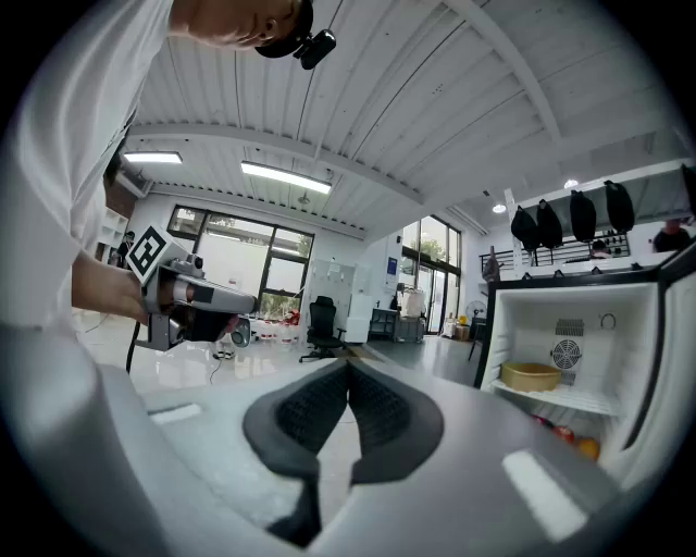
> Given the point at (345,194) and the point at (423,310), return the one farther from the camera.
the point at (423,310)
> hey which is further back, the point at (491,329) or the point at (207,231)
the point at (207,231)
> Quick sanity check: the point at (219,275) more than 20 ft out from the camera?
no
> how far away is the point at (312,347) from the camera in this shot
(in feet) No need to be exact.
about 10 ft
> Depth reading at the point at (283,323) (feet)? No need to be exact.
about 10 ft
